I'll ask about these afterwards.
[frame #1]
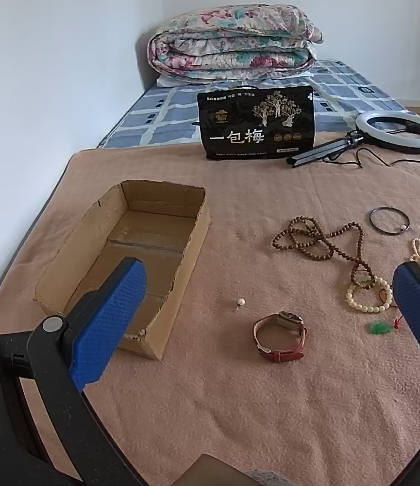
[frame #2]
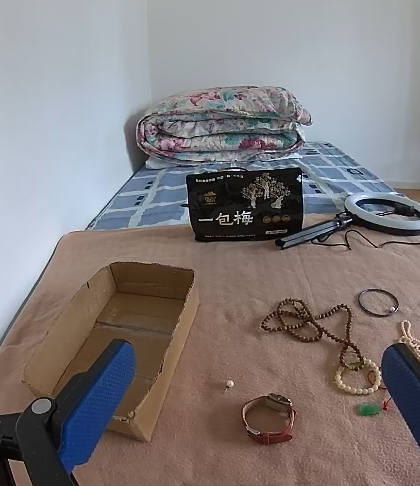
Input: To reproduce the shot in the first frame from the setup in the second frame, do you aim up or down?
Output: down
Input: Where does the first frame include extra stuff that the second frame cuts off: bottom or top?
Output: bottom
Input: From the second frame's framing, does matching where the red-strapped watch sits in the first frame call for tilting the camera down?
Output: yes
